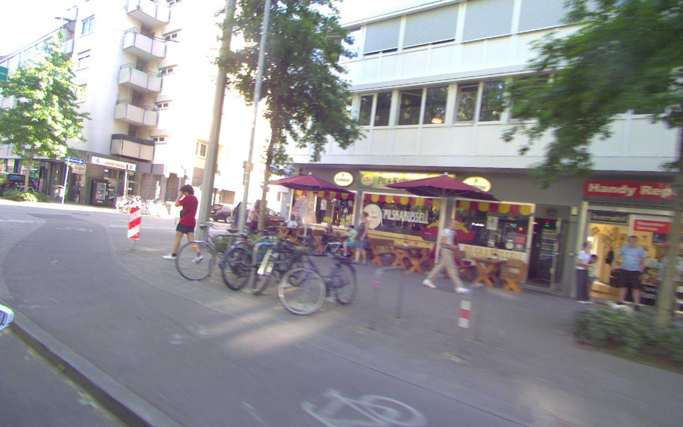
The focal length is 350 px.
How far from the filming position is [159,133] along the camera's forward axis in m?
28.0

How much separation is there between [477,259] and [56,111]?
2606 centimetres

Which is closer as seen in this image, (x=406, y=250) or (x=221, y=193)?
(x=406, y=250)

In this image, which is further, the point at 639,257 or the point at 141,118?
the point at 141,118

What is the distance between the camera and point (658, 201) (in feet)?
30.7

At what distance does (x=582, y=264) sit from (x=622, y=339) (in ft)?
15.4

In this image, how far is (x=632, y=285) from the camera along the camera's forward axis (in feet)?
30.9

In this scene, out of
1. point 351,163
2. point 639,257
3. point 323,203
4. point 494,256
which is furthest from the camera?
point 323,203

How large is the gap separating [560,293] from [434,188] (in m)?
4.87

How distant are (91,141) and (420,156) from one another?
87.9 ft

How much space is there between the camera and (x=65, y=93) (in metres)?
24.0

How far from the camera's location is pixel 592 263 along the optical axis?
30.8ft

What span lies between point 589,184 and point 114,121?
31.5 meters

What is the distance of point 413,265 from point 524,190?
448 centimetres

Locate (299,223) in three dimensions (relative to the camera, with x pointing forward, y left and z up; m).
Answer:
(16.33, 2.02, 0.00)

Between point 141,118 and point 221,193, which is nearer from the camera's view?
point 141,118

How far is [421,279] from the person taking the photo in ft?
32.9

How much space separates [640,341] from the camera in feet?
16.2

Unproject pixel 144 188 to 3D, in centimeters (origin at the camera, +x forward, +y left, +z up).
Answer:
(2886, 1630, 275)

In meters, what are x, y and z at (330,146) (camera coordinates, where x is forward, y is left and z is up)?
(14.32, 0.52, 3.01)

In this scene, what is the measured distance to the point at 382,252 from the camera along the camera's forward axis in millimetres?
13944

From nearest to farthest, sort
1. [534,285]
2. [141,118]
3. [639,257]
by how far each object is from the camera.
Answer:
[639,257] → [534,285] → [141,118]

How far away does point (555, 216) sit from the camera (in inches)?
422
